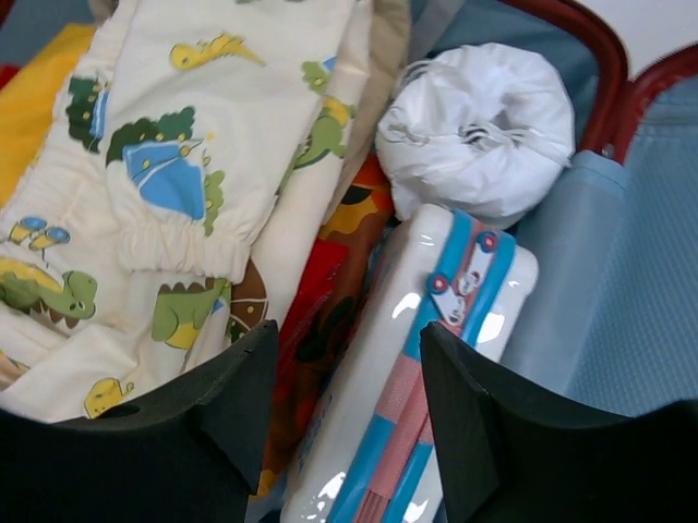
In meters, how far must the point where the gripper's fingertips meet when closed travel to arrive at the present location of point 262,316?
0.13

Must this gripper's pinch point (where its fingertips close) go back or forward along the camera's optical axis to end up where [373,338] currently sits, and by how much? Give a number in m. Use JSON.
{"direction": "forward", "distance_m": 0.085}

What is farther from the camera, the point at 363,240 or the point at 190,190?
the point at 363,240

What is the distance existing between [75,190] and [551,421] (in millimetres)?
286

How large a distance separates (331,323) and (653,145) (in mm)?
246

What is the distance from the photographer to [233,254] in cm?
24.9

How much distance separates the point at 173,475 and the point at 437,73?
0.28 metres

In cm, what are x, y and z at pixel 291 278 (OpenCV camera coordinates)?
(-4.1, 0.7, 26.9)

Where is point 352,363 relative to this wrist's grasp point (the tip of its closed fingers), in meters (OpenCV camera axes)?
(0.000, 0.033, 0.094)

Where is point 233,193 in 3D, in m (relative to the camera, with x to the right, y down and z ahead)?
(-0.071, -0.042, 0.247)

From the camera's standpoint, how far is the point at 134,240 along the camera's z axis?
0.24 metres

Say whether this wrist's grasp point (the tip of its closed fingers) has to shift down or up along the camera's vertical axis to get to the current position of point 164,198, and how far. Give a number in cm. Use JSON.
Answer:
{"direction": "up", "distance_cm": 6.0}

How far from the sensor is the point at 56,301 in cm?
25.3

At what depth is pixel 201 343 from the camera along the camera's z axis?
0.24m

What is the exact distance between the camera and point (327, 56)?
0.921ft

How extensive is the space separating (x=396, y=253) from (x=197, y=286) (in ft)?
0.38

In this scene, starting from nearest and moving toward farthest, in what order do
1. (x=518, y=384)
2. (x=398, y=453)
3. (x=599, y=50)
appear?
(x=518, y=384) → (x=398, y=453) → (x=599, y=50)

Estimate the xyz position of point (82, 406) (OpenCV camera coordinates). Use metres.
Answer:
(-0.156, 0.080, 0.242)

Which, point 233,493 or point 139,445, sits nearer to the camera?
point 139,445

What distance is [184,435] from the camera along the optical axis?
6.6cm

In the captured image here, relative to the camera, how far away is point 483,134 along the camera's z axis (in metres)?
0.29

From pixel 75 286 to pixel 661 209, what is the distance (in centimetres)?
35.6

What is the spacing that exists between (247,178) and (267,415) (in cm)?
15.8

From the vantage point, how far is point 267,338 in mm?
128

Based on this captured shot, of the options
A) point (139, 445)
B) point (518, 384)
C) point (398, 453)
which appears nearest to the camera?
point (139, 445)

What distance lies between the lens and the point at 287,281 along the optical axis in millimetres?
268

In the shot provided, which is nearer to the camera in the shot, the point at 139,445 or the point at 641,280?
the point at 139,445
